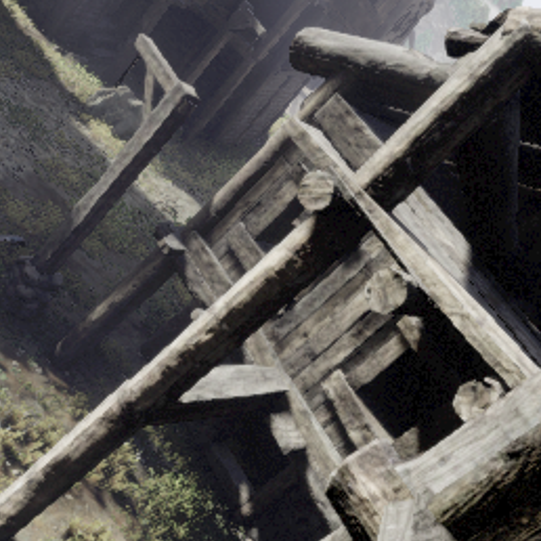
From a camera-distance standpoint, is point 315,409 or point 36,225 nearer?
point 315,409

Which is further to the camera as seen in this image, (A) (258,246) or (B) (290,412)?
(A) (258,246)

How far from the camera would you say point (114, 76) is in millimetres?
21846

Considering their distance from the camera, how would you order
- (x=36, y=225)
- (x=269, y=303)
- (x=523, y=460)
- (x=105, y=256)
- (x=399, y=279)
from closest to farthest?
1. (x=523, y=460)
2. (x=399, y=279)
3. (x=269, y=303)
4. (x=36, y=225)
5. (x=105, y=256)

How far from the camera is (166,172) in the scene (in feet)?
68.2

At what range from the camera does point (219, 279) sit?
895 centimetres

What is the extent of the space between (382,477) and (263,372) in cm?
559

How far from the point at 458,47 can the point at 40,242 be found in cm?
936

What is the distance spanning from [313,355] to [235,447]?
17.8 feet

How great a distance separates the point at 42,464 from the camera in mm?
6695

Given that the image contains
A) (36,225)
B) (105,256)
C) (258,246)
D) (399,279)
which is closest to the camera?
(399,279)

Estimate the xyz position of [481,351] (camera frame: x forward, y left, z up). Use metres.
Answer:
(4.40, -1.42, -0.55)

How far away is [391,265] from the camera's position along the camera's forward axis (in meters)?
7.66

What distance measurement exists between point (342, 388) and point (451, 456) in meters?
5.40

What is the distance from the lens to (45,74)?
61.5 ft

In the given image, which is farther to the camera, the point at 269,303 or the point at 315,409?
the point at 315,409

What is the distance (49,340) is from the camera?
10.6 meters

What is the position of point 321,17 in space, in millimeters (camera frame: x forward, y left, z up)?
(24506, -1923, 9035)

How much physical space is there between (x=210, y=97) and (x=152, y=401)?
70.5ft

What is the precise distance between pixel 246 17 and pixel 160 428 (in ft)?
44.9

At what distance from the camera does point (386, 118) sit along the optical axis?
9.81 meters

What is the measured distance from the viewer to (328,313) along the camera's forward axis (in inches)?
318

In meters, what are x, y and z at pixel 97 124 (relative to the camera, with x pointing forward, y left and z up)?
(18.96, 4.69, 3.96)
